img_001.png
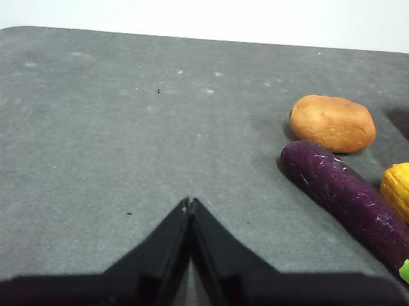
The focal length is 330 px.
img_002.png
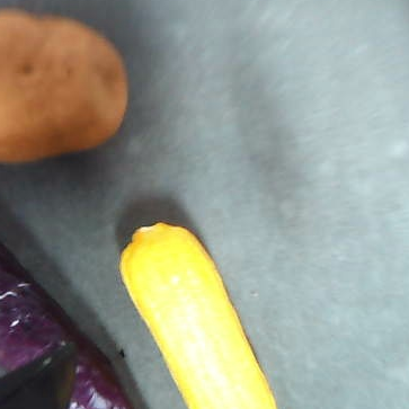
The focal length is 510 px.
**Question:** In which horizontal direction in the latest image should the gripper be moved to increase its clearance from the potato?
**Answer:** Right

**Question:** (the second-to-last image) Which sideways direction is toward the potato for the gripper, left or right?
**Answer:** Right

